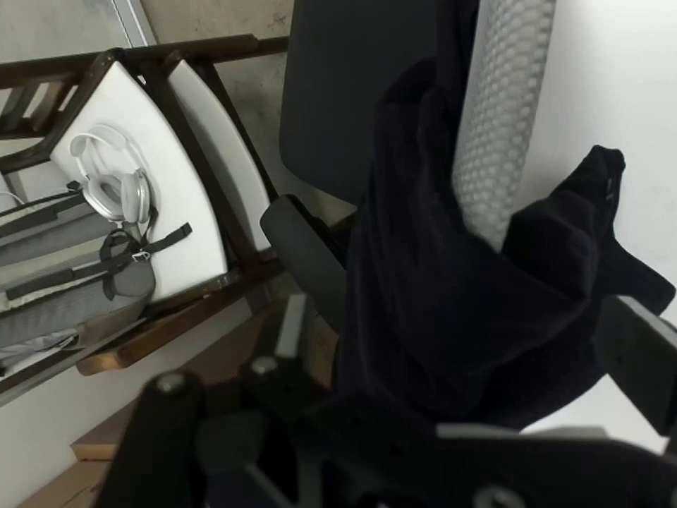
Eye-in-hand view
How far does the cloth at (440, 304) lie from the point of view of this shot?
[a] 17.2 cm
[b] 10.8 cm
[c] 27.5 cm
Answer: [a] 17.2 cm
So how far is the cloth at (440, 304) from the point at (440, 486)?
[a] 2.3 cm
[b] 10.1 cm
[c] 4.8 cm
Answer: [b] 10.1 cm
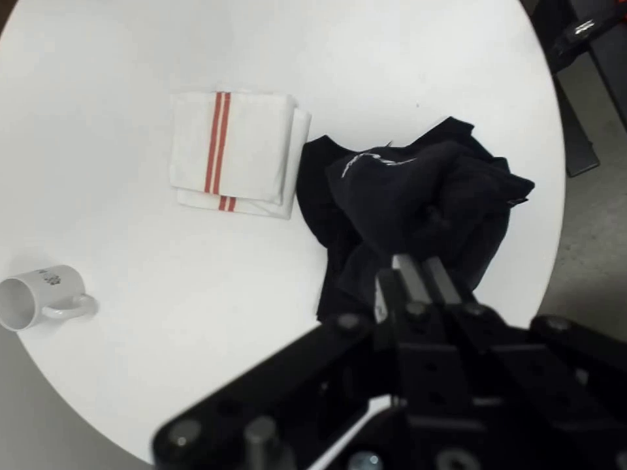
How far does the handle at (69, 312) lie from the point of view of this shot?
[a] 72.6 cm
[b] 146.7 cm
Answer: [a] 72.6 cm
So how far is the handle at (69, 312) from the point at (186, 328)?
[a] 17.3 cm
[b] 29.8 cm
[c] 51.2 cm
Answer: [a] 17.3 cm
